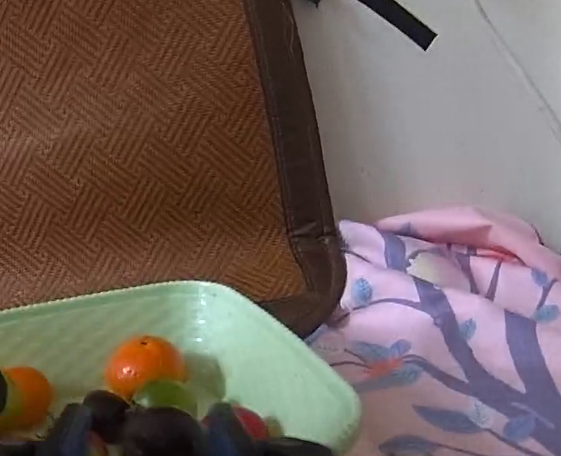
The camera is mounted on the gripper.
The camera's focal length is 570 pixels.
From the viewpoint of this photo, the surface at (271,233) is 15 inches away.
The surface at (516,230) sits 16 inches from the camera.
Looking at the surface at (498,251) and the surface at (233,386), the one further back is the surface at (498,251).
